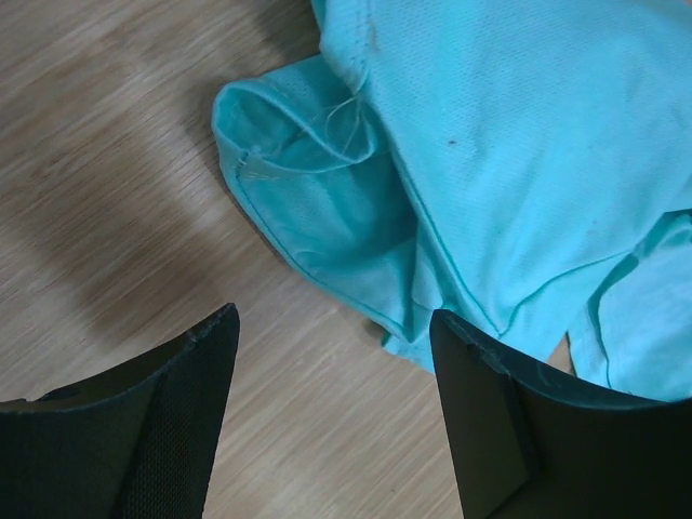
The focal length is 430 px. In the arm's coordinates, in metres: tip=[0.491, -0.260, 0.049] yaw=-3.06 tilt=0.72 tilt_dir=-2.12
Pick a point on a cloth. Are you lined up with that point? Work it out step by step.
Cloth: at (469, 157)
Where the gripper would land if it went straight down: (305, 287)
Error right in the picture ≈ 0.042 m
Error up in the picture ≈ 0.053 m
Picture right, in the arm's axes = (cos(yaw), sin(yaw)) = (cos(-3.06), sin(-3.06)) = (-0.997, -0.082)
Picture up, in the arm's axes = (-sin(yaw), cos(yaw)) = (0.082, -0.997)
Move = error right × picture right + error up × picture up = 0.042 × (-0.997, -0.082) + 0.053 × (0.082, -0.997) = (-0.038, -0.056) m
Target = tip + move = (0.491, -0.260) + (-0.038, -0.056) = (0.453, -0.316) m
Length of the move = √((-0.038)² + (-0.056)²) = 0.068 m
Lined up (within 0.02 m)? 0.068 ≥ 0.02, so no
